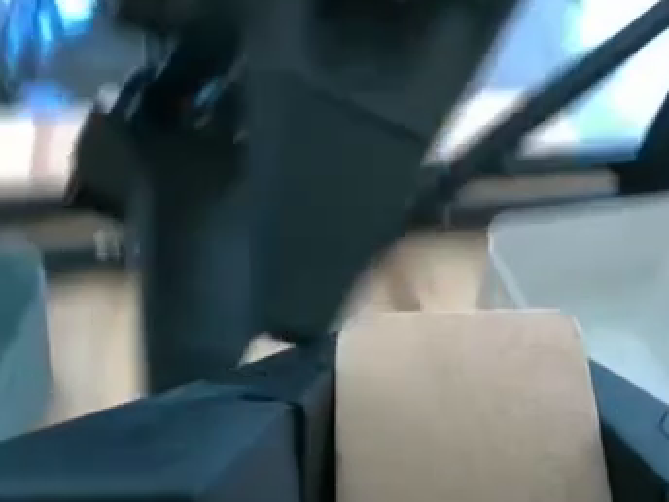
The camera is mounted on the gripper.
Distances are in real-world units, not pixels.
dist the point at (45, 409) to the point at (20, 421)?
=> roughly 0.9 inches
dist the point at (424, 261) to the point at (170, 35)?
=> roughly 13.4 inches
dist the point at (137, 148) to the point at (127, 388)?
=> roughly 10.3 inches
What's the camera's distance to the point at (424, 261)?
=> roughly 18.5 inches
